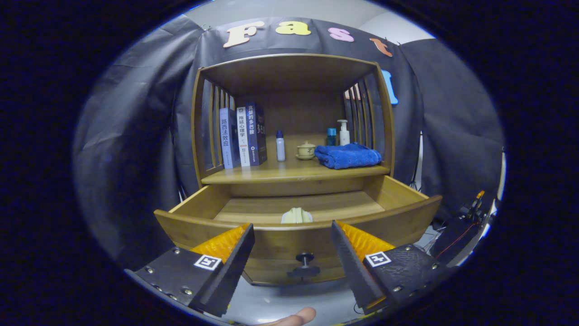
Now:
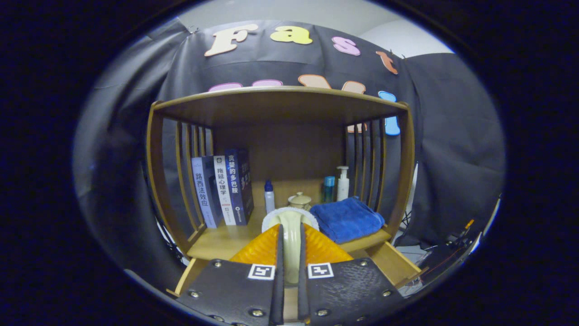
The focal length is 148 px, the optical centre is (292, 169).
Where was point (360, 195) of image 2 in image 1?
[359, 142]
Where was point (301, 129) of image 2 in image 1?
[306, 95]
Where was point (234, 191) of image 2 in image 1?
[251, 132]
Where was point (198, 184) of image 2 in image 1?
[223, 127]
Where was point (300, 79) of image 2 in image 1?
hidden
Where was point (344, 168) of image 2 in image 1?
[344, 121]
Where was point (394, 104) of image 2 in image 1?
[363, 60]
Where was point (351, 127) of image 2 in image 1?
[347, 92]
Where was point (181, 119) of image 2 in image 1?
[215, 82]
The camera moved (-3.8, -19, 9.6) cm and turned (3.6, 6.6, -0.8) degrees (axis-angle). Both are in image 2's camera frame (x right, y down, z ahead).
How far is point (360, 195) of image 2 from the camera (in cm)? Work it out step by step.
In image 1: (359, 142)
Lens distortion: too large to triangulate
Depth by eye ≈ 48.8 cm
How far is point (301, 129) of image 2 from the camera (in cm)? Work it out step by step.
In image 1: (306, 95)
Lens distortion: too large to triangulate
Depth by eye ≈ 57.2 cm
